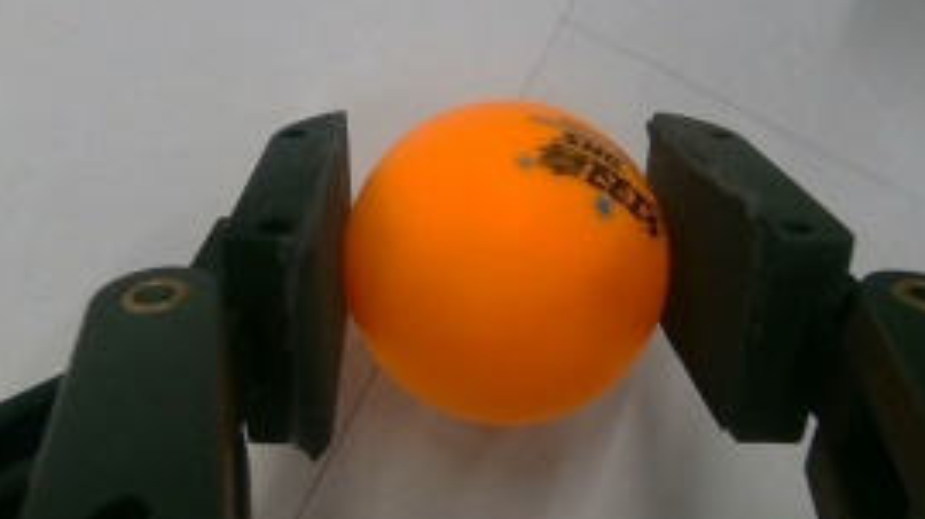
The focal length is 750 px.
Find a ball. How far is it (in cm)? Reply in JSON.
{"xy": [503, 269], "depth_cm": 8.2}
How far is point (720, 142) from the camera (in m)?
0.10
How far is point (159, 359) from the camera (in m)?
0.07
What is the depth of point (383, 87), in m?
0.13
